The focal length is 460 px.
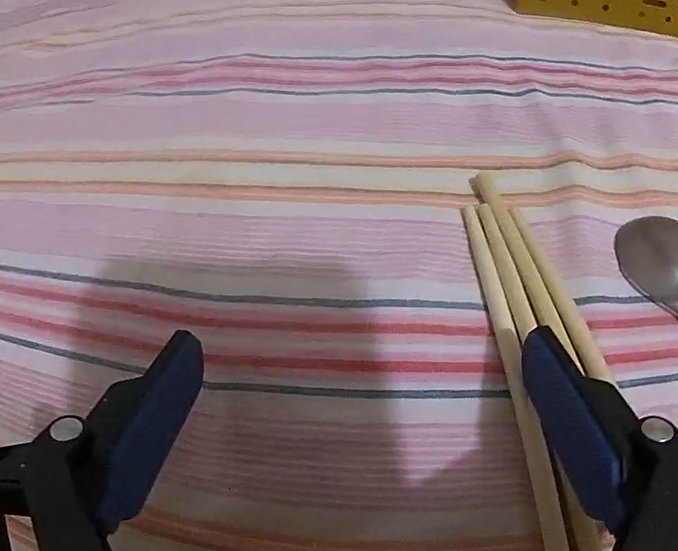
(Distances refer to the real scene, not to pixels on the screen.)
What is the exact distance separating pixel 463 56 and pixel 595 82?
0.230ft

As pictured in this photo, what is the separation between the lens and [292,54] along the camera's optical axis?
0.713ft

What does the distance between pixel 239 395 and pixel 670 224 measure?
15.9 centimetres

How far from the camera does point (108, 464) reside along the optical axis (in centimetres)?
6.8

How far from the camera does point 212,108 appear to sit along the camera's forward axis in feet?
0.647

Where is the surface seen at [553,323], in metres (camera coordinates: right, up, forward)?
(0.063, -0.016, 0.128)

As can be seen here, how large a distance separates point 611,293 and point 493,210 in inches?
1.99

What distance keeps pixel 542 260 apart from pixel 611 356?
4.0 centimetres

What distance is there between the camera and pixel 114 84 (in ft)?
0.711

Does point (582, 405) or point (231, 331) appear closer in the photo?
point (582, 405)

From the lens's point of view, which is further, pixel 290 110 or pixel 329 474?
pixel 290 110

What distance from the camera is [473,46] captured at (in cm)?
21.3

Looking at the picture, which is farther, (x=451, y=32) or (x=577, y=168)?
(x=451, y=32)

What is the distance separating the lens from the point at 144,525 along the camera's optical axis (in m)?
0.106

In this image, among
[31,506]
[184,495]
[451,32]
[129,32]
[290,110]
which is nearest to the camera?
[31,506]

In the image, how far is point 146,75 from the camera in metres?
0.219

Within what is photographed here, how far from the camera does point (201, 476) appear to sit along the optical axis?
11.3 cm

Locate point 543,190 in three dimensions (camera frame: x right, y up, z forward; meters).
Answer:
(0.076, 0.030, 0.158)

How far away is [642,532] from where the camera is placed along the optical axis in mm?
49

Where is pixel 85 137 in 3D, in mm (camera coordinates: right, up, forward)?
(-124, 63, 194)

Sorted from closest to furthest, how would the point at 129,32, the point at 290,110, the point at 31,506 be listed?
the point at 31,506
the point at 290,110
the point at 129,32

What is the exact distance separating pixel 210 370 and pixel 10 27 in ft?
1.268

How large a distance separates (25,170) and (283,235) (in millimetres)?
141
